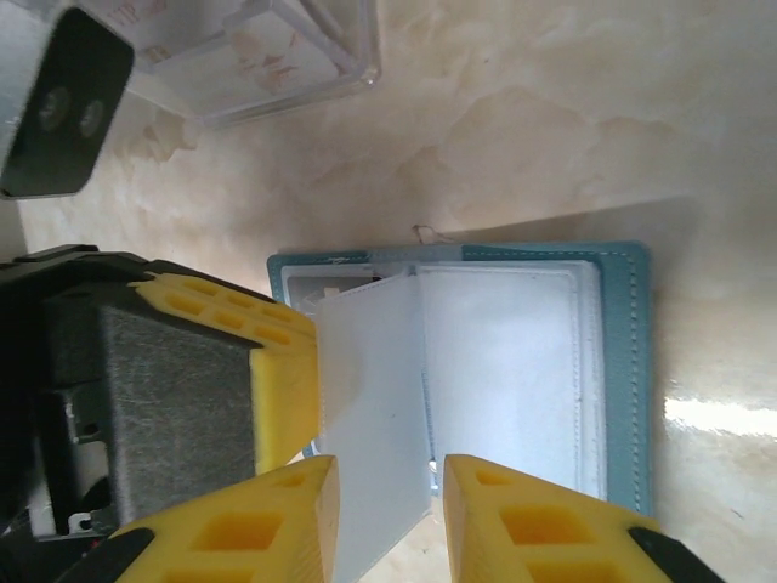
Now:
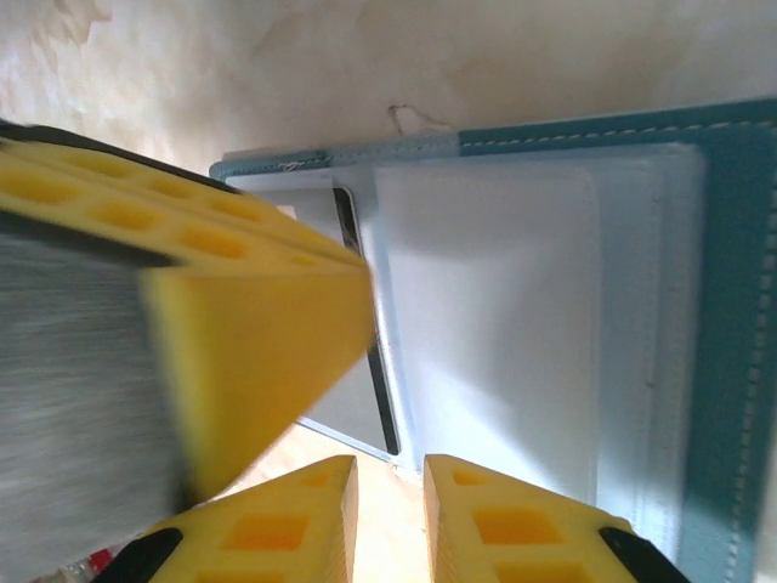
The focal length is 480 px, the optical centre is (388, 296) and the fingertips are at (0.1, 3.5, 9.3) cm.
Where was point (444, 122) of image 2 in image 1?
[451, 237]
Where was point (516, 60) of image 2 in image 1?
[498, 206]
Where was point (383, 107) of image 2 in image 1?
[409, 225]
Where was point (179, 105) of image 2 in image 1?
[245, 212]
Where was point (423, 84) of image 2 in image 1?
[438, 214]
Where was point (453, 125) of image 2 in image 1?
[456, 240]
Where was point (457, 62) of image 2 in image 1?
[461, 204]
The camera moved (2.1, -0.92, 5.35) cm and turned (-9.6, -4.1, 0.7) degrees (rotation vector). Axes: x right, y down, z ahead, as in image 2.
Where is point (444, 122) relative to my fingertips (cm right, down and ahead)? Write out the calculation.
In image 1: (451, 237)
Lens distortion: small
Corrected for the turn = (451, 237) rotated by (9.6, 4.1, -0.7) degrees = (488, 150)
Shift in x = 488 - 444 = 44 px
Pixels from centre = 488 - 388 = 100 px
Depth = (focal length · move right - pixels from centre · move ahead) / shift = (480 · 2.1 - 100 · 5.35) / 44 = (1008 - 535) / 44 = 473 / 44 = 10.8 cm
Right of the camera = (x - centre x) · depth / focal length = (444 - 388) · 10.8 / 480 = 1.3 cm
Down from the camera = (y - centre y) · depth / focal length = (122 - 296) · 10.8 / 480 = -3.9 cm
Offset = (right, down, depth) - fingertips = (1.3, -3.9, 10.8) - (0.1, 3.5, 9.3) = (1.2, -7.4, 1.5) cm
Between the fingers? no
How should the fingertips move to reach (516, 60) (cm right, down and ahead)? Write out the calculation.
In image 1: (498, 206)
Lens distortion: small
Corrected for the turn = (498, 206) rotated by (9.6, 4.1, -0.7) degrees = (539, 115)
Shift in y = 115 - 60 = 55 px
Pixels from centre = 115 - 296 = -181 px
Depth = (focal length · move down - pixels from centre · move ahead) / shift = (480 · (-0.92) - (-181) · 5.35) / 55 = (-441.6 - (-968.35)) / 55 = 526.75 / 55 = 9.6 cm
Right of the camera = (x - centre x) · depth / focal length = (516 - 388) · 9.6 / 480 = 2.6 cm
Down from the camera = (y - centre y) · depth / focal length = (60 - 296) · 9.6 / 480 = -4.7 cm
Offset = (right, down, depth) - fingertips = (2.6, -4.7, 9.6) - (0.1, 3.5, 9.3) = (2.5, -8.2, 0.3) cm
Between the fingers? no
